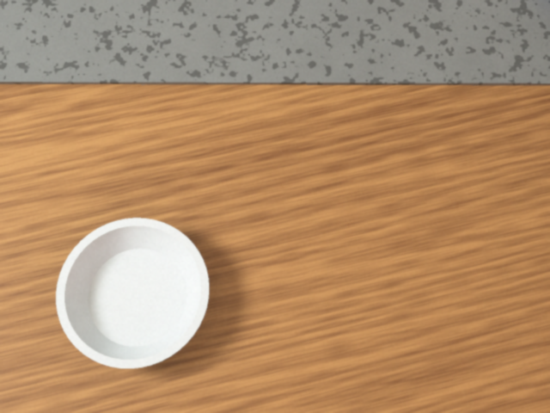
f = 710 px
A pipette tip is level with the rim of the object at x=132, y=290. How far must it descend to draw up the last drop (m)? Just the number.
0.012
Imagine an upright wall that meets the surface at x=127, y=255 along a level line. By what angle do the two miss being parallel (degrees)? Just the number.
89
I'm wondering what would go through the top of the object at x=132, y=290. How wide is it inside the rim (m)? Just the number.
0.054
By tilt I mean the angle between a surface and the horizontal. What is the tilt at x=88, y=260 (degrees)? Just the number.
59
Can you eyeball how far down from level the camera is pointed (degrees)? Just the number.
71
